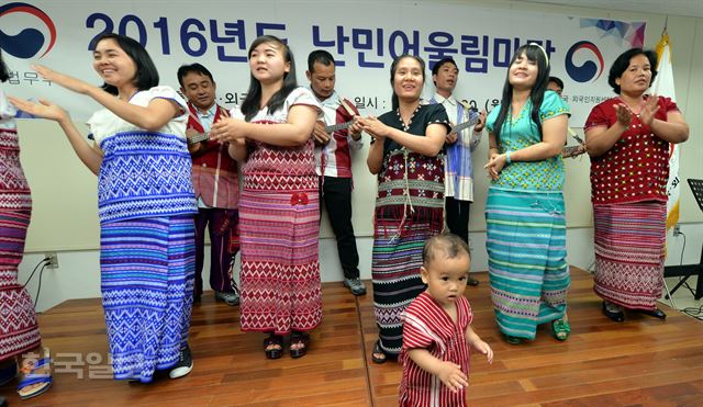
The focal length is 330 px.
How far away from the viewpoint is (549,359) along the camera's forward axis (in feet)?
5.33

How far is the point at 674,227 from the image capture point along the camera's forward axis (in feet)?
10.9

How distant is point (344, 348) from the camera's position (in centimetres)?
176

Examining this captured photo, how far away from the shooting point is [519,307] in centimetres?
171

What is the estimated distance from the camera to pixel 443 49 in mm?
2760

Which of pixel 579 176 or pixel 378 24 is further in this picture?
pixel 579 176

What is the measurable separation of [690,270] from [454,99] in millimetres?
2536

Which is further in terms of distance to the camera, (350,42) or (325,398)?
(350,42)

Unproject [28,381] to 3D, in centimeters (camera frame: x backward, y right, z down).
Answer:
(-144, -143, 78)

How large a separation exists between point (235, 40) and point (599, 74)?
3208mm

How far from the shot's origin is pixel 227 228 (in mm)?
2369

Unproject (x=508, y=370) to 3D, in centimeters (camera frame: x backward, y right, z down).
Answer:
(-154, 73, 78)

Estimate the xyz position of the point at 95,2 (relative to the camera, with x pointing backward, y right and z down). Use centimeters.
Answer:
(-239, -187, -147)

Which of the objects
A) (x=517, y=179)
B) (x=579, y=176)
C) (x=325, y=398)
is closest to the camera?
(x=325, y=398)

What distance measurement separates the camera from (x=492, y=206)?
5.78 feet

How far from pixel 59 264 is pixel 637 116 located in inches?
163

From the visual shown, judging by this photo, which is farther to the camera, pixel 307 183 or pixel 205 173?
pixel 205 173

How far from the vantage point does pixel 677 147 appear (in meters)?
3.01

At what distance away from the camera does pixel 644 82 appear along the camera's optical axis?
1854 millimetres

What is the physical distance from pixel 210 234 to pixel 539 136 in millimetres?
2171

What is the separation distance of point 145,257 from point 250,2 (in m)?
2.12

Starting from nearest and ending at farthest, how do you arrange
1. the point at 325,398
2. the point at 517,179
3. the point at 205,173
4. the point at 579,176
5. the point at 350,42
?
the point at 325,398, the point at 517,179, the point at 205,173, the point at 350,42, the point at 579,176

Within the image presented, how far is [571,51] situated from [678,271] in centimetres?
213
